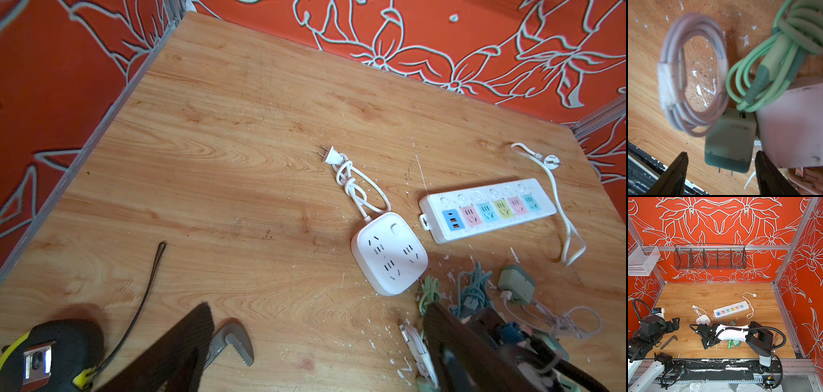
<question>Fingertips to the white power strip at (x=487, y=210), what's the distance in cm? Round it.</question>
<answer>45cm</answer>
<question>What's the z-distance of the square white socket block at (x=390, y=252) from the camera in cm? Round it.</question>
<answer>33cm</answer>
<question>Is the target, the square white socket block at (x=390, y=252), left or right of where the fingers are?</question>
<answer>right</answer>
